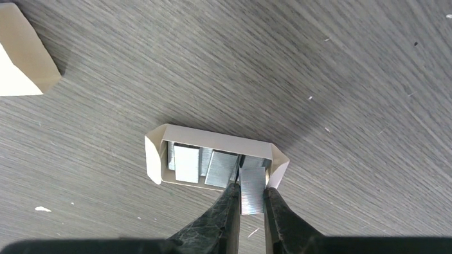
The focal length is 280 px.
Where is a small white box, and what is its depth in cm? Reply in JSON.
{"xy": [23, 72], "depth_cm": 9.9}
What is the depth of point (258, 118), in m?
0.134
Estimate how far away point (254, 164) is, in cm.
14.0
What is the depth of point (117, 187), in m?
0.176
